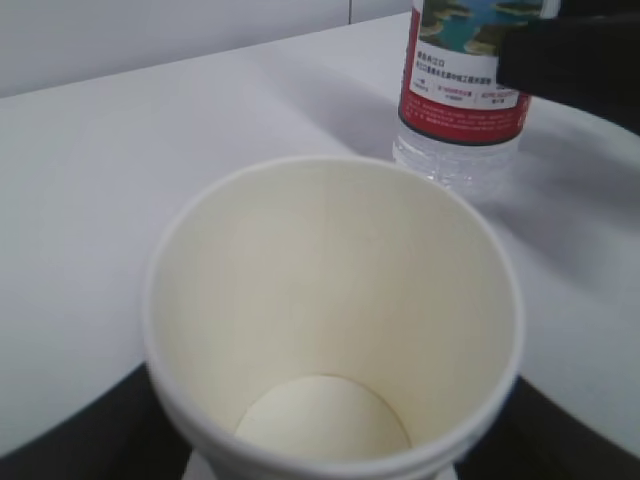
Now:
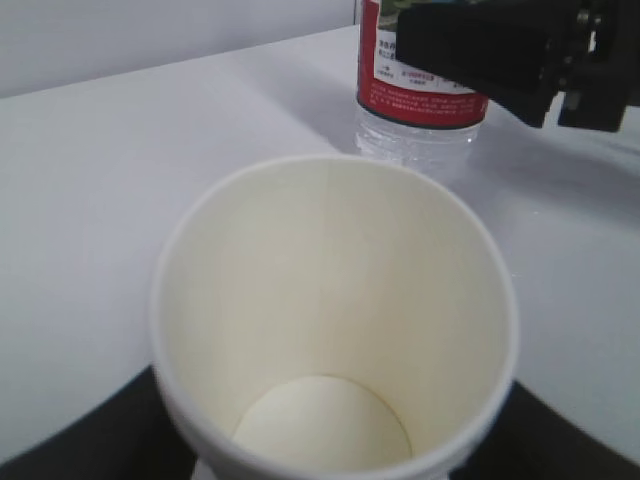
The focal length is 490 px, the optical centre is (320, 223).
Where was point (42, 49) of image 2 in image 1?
[44, 49]
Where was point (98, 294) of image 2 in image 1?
[104, 294]
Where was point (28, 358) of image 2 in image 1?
[34, 358]
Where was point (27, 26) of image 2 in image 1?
[29, 25]
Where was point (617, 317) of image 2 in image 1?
[626, 315]
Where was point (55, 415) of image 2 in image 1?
[63, 416]
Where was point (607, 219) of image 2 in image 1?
[613, 217]
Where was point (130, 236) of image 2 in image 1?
[135, 235]
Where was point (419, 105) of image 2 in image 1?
moved
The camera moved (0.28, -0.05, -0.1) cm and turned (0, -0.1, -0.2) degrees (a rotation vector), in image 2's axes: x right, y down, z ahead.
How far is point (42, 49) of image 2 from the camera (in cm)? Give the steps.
Match in image 1: (44, 49)
Lens distortion: small
Without the rotation = (44, 49) rotated by (0, 0.1, 0.2) degrees = (46, 48)
Shift in x = 46 - 42 = 4 px, too small to triangulate
Depth by eye ~ 35.8 cm
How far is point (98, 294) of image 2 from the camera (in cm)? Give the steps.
Match in image 1: (104, 294)
Lens distortion: small
Without the rotation = (104, 294) rotated by (0, 0.1, 0.2) degrees = (105, 293)
Shift in x = 105 - 98 = 7 px, too small to triangulate
Depth by eye ~ 18.7 cm
